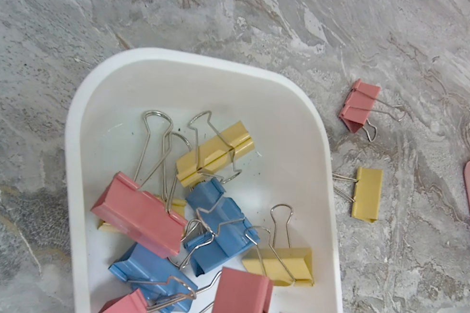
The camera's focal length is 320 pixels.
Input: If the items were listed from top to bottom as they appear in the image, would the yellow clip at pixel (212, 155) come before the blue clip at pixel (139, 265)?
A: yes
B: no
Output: A
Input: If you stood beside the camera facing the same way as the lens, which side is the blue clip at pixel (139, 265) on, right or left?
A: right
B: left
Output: B
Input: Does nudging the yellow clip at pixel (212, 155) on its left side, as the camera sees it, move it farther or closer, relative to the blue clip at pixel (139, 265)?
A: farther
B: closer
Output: A
